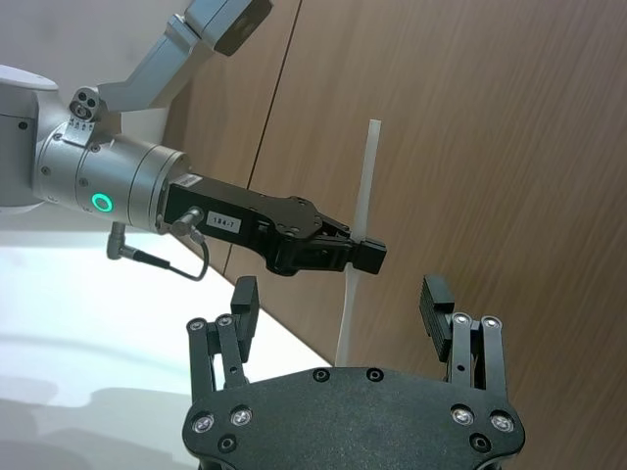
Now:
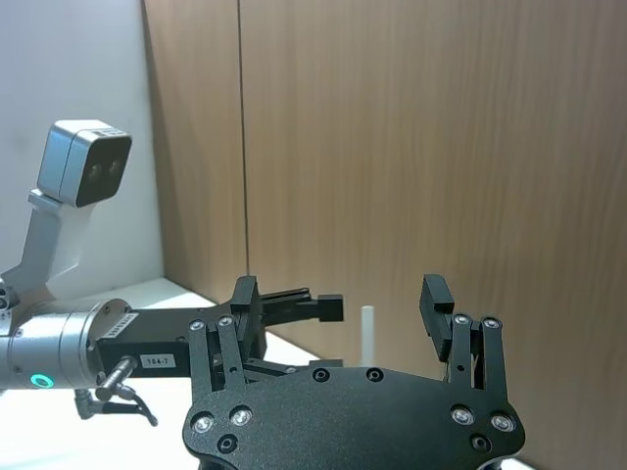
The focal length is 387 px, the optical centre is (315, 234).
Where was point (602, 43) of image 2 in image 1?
out of view
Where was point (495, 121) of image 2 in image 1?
[531, 145]
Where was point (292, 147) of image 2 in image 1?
[324, 119]
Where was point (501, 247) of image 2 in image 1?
[500, 261]
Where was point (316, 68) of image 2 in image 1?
[373, 50]
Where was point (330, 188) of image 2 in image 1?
[351, 167]
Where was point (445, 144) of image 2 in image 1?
[477, 153]
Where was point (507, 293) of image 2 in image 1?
[494, 305]
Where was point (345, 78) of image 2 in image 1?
[398, 68]
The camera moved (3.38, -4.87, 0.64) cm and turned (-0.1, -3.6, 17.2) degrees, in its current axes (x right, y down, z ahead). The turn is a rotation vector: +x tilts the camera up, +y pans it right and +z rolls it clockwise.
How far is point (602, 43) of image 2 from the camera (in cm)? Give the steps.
In image 1: out of view, so can't triangulate
Depth by eye ≈ 31.4 cm
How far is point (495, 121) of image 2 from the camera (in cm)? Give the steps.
In image 1: (531, 145)
Lens distortion: small
Corrected for the turn = (531, 145) rotated by (0.1, 3.6, -17.2) degrees = (526, 75)
Disparity in y = 75 - 121 = -46 px
Pixels from centre = 75 - 234 = -159 px
Depth = (focal length × move down - pixels from centre × move ahead) / disparity = (387 × (-4.87) - (-159) × 0.64) / (-46) = (-1884.69 - (-101.76)) / (-46) = -1782.93 / (-46) = 38.8 cm
